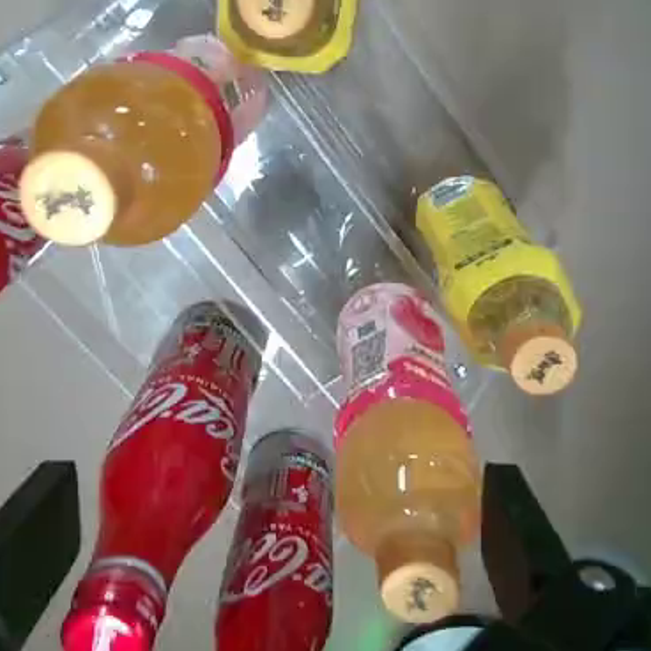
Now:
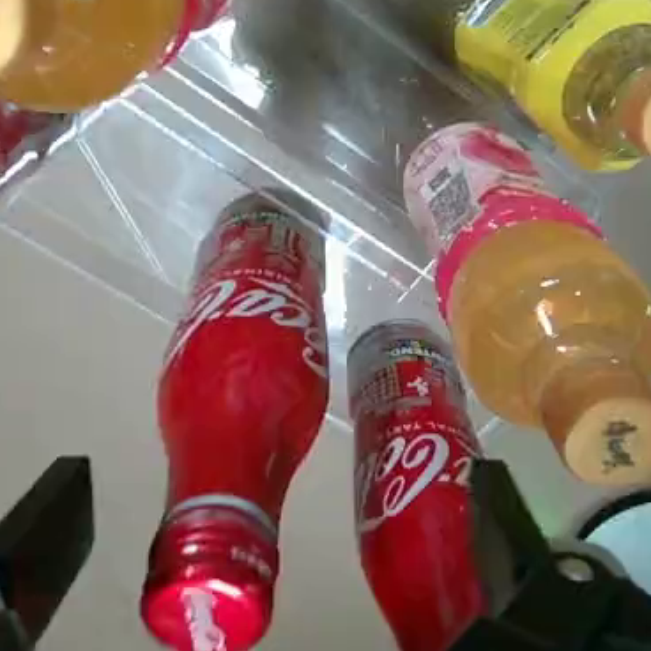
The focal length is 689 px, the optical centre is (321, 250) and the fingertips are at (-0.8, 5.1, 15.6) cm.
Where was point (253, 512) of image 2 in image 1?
[155, 576]
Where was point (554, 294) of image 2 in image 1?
[415, 466]
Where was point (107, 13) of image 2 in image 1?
[165, 191]
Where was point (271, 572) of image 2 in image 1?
[157, 622]
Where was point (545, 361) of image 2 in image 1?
[392, 515]
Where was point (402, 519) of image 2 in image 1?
[256, 600]
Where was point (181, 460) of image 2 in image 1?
[112, 525]
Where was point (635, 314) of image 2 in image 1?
[465, 502]
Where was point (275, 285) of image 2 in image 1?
[215, 399]
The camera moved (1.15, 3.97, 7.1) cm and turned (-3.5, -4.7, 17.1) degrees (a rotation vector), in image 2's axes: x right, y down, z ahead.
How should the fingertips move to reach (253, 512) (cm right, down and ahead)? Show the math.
Match in image 1: (155, 576)
Lens distortion: small
Without the rotation = (155, 576) rotated by (3.5, 4.7, -17.1) degrees = (309, 548)
Parallax in x = 309 - 253 = 56 px
Pixels from centre = 309 - 321 = -12 px
Depth = (focal length * move right - pixels from centre * move ahead) / parallax = (689 * 1.15 - (-12) * 7.1) / 56 = (792.35 - (-85.2)) / 56 = 877.55 / 56 = 15.7 cm
Right of the camera = (x - centre x) * depth / focal length = (253 - 321) * 15.7 / 689 = -1.5 cm
Down from the camera = (y - centre y) * depth / focal length = (512 - 250) * 15.7 / 689 = 6.0 cm
From the fingertips = (right, down, depth) - fingertips = (-1.5, 6.0, 15.7) - (-0.8, 5.1, 15.6) = (-0.7, 0.9, 0.1) cm
Between the fingers? yes
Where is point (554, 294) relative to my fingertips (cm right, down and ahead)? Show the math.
Match in image 1: (415, 466)
Lens distortion: small
Without the rotation = (415, 466) rotated by (3.5, 4.7, -17.1) degrees = (524, 379)
Parallax in y = 379 - 294 = 85 px
Pixels from centre = 379 - 250 = 129 px
Depth = (focal length * move down - pixels from centre * move ahead) / parallax = (689 * 3.97 - 129 * 7.1) / 85 = (2735.33 - 915.9) / 85 = 1819.43 / 85 = 21.4 cm
Right of the camera = (x - centre x) * depth / focal length = (554 - 321) * 21.4 / 689 = 7.2 cm
Down from the camera = (y - centre y) * depth / focal length = (294 - 250) * 21.4 / 689 = 1.4 cm
From the fingertips = (right, down, depth) - fingertips = (7.2, 1.4, 21.4) - (-0.8, 5.1, 15.6) = (8.0, -3.7, 5.8) cm
Between the fingers? no
